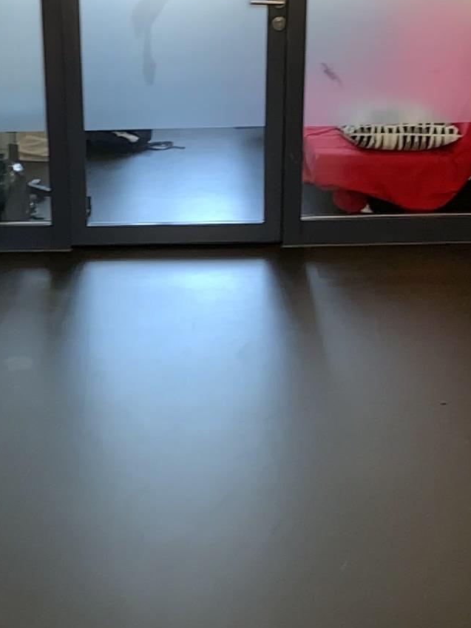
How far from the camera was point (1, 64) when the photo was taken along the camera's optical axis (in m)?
4.68

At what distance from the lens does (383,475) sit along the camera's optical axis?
10.5 ft

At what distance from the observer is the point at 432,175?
4.89 meters

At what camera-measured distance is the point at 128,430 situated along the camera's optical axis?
340 cm

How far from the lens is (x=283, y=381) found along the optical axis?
3729mm

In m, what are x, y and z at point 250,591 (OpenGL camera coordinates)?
(0.03, -0.62, -2.69)

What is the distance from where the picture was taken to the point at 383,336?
407 cm

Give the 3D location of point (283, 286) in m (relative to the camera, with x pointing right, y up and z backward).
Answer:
(0.18, 0.10, -4.51)

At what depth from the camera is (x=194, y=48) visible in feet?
15.5

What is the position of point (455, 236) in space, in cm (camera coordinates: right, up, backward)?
(90, 32, -493)

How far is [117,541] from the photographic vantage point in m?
2.87

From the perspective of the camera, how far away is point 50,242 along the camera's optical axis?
188 inches
